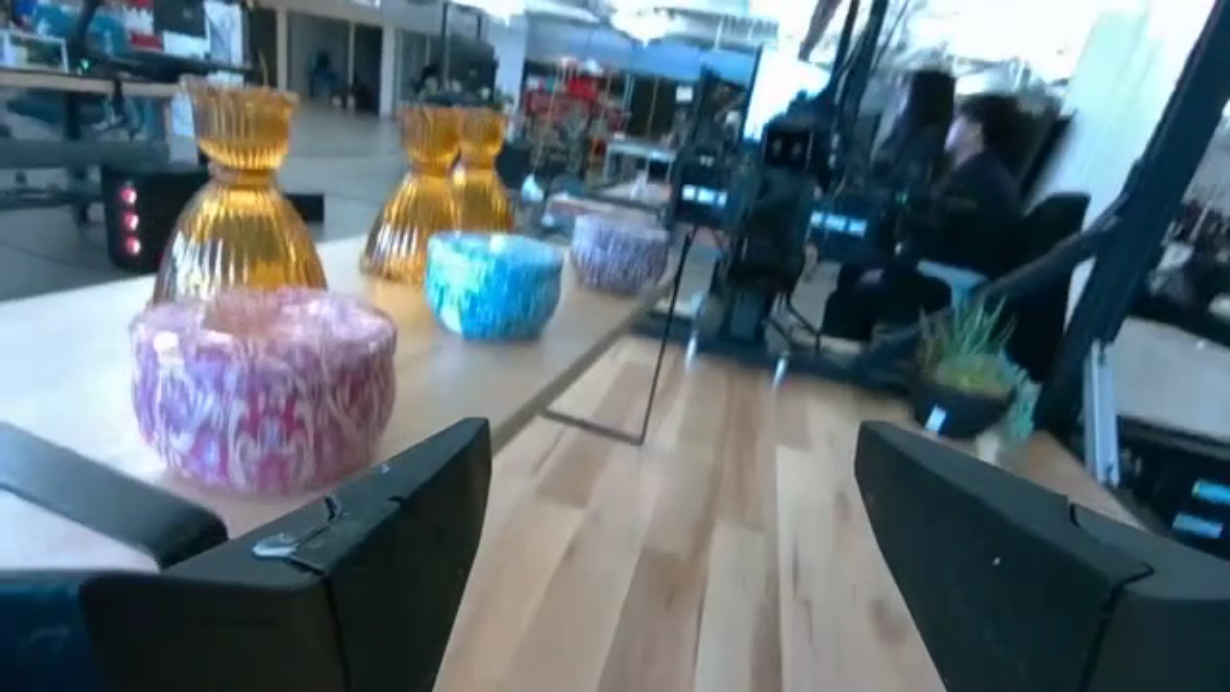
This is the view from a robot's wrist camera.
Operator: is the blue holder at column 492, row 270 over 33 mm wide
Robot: yes
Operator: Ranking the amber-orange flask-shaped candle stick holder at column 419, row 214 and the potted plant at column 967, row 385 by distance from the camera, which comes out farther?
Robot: the potted plant
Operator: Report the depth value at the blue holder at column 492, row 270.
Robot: 273 mm
